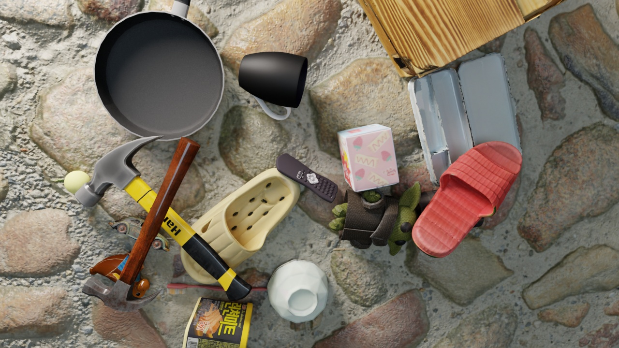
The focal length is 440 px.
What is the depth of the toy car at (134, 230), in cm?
77.0
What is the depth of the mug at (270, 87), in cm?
73.5
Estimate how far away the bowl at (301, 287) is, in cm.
81.0
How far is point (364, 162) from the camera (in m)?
0.72
